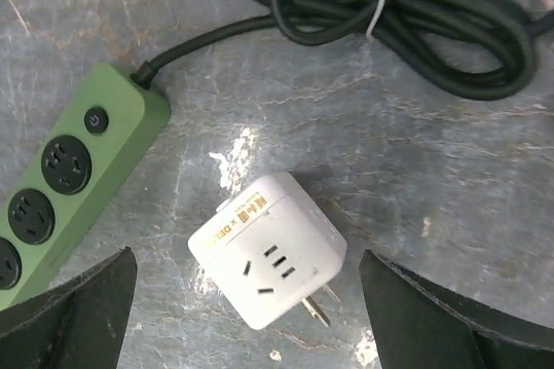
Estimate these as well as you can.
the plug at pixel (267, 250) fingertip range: 3.8 cm
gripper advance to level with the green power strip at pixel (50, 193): 9.0 cm
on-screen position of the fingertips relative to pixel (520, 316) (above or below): above
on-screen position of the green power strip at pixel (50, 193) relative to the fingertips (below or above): above
